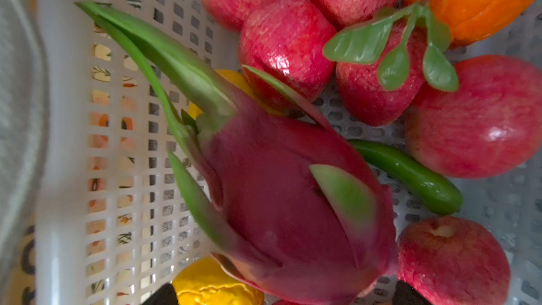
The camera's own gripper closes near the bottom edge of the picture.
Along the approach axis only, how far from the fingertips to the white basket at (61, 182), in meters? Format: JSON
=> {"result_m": 0.030}
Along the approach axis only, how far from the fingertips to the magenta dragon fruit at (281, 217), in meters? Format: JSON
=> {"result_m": 0.013}
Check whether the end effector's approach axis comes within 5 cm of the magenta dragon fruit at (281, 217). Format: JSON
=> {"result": true}
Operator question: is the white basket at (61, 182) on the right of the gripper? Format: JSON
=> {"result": false}
